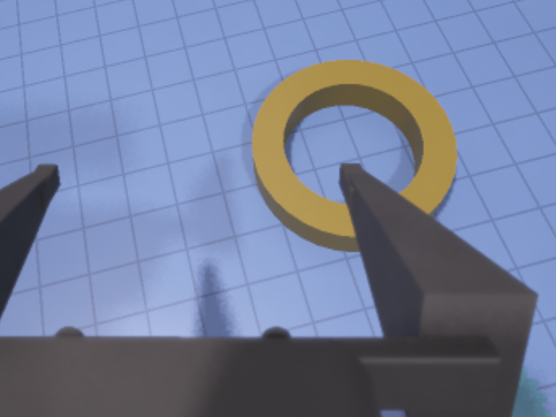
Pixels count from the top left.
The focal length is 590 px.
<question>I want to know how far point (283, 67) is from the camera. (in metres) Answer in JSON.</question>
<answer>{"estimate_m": 0.377}</answer>
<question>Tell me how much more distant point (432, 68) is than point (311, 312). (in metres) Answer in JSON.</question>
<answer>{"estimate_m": 0.058}</answer>
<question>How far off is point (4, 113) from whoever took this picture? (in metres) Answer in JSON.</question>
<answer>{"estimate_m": 0.363}</answer>
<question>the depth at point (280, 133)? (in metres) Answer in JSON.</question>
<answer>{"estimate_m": 0.332}</answer>
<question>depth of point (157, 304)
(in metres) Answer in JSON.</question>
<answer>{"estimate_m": 0.319}</answer>
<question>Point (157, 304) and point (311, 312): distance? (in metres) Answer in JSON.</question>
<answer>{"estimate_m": 0.081}</answer>
